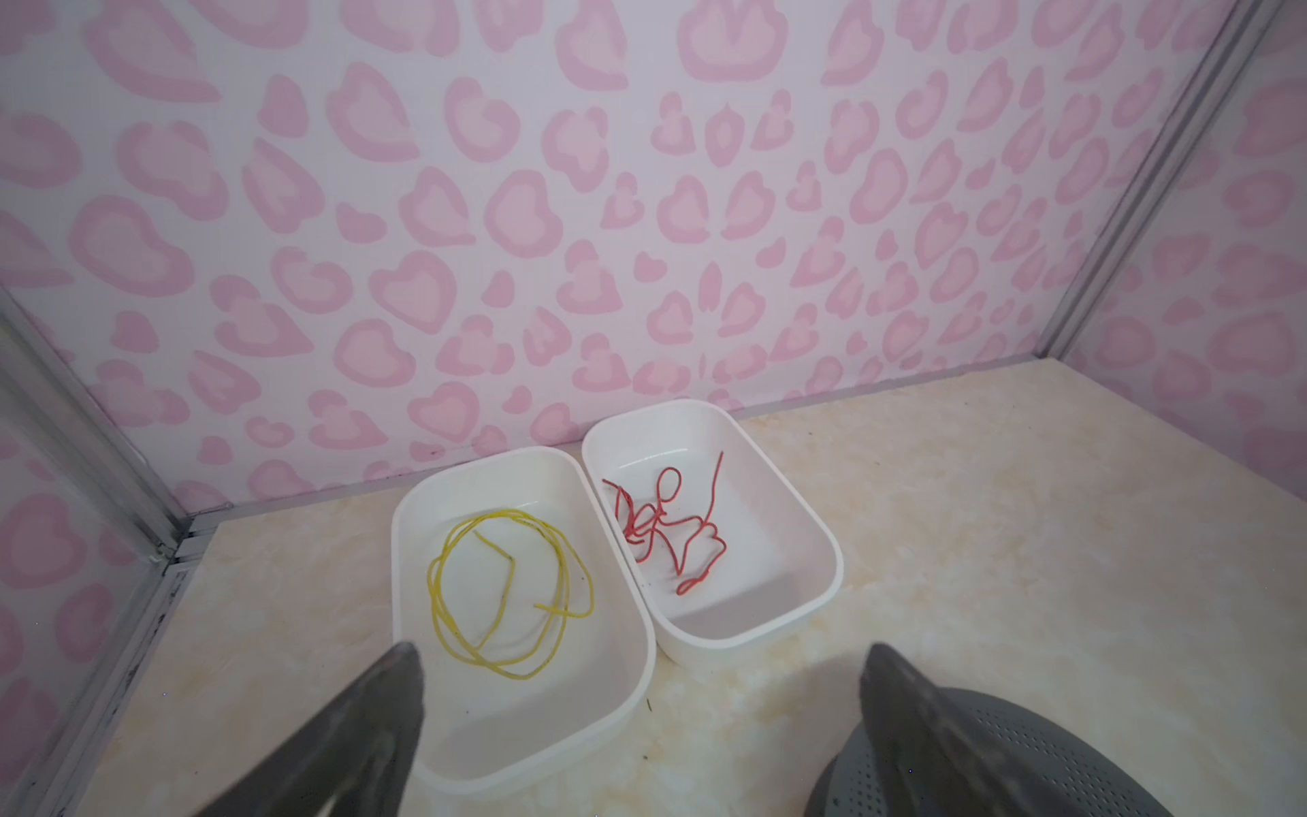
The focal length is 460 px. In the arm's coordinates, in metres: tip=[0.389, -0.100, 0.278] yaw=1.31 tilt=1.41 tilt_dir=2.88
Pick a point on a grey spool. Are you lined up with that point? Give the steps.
Grey spool: pixel (1059, 756)
Spot straight below the gripper: below the image
Offset right in the image ≈ 0.247 m
Offset up in the image ≈ 0.053 m
Image right, in the arm's axes = (cos(yaw), sin(yaw)) = (cos(1.31), sin(1.31)) = (0.258, 0.966)
Image up, in the arm's axes = (-sin(yaw), cos(yaw)) = (-0.966, 0.258)
Move = offset right × image right + offset up × image up = 0.247 × (0.258, 0.966) + 0.053 × (-0.966, 0.258) = (0.013, 0.252) m
Target = tip + move = (0.389, -0.100) + (0.013, 0.252) = (0.402, 0.152) m
Distance to move = √(0.013² + 0.252²) = 0.252 m
Lined up (within 0.02 m)? 0.252 ≥ 0.02, so no
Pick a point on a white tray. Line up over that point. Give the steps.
White tray: pixel (506, 730)
Spot straight below the gripper: below the image
Offset right in the image ≈ -0.085 m
Offset up in the image ≈ 0.090 m
Image right, in the arm's axes = (cos(yaw), sin(yaw)) = (cos(1.31), sin(1.31)) = (0.258, 0.966)
Image up, in the arm's axes = (-sin(yaw), cos(yaw)) = (-0.966, 0.258)
Move = offset right × image right + offset up × image up = -0.085 × (0.258, 0.966) + 0.090 × (-0.966, 0.258) = (-0.109, -0.059) m
Target = tip + move = (0.389, -0.100) + (-0.109, -0.059) = (0.280, -0.159) m
Distance to move = √((-0.109)² + (-0.059)²) = 0.124 m
Lined up before moving (within 0.02 m)? 0.124 ≥ 0.02, so no
